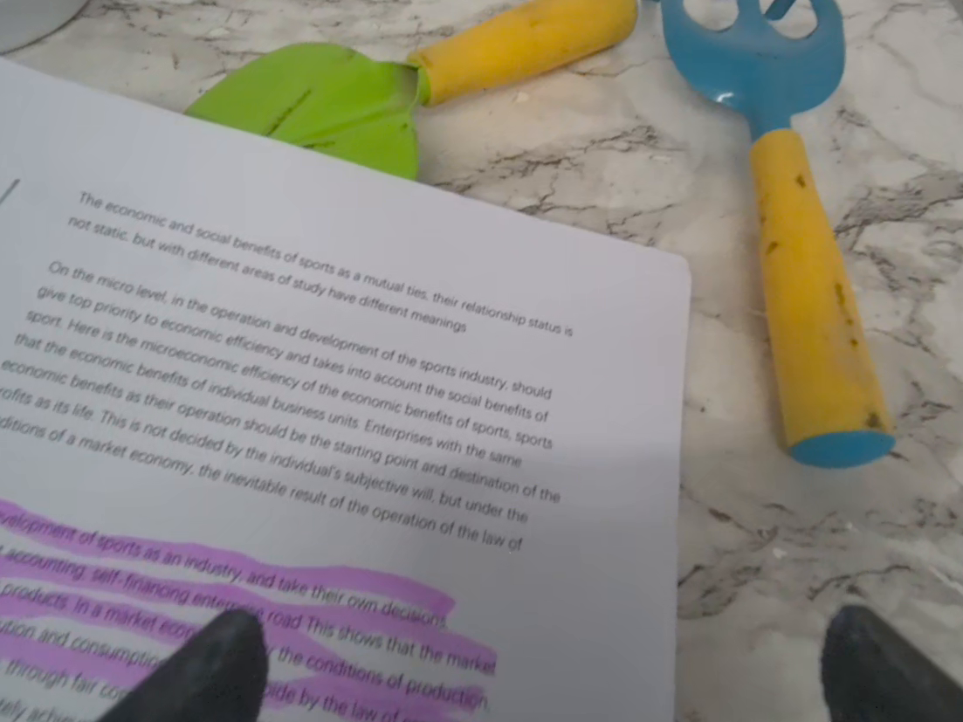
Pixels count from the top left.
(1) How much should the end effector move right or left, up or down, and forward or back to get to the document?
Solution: Left by 8.4 centimetres, up by 0.3 centimetres, forward by 7.2 centimetres.
